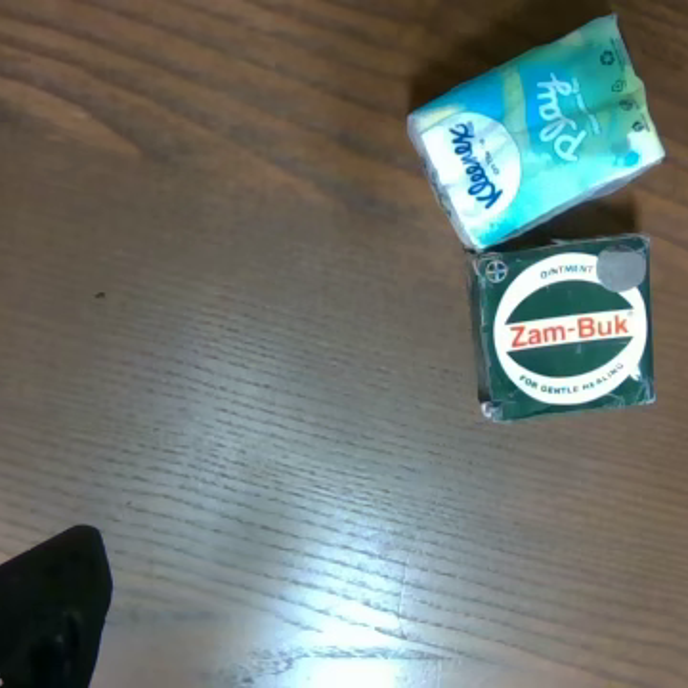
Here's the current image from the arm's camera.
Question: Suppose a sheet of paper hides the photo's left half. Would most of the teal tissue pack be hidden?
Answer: no

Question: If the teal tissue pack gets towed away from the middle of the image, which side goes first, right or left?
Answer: right

